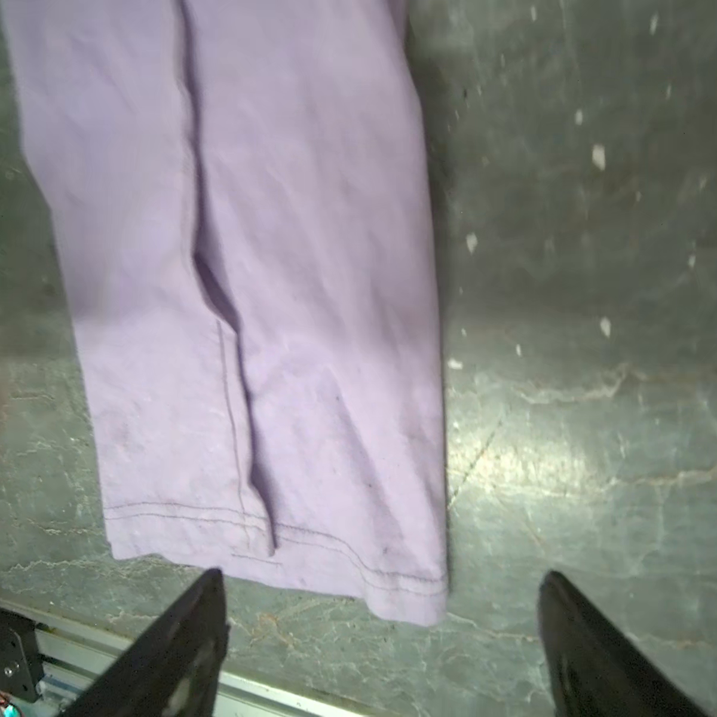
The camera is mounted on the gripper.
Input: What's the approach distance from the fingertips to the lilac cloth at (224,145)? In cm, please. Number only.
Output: 14.4
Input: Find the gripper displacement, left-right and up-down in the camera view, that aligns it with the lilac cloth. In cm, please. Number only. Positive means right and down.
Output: (-7.0, -8.7)
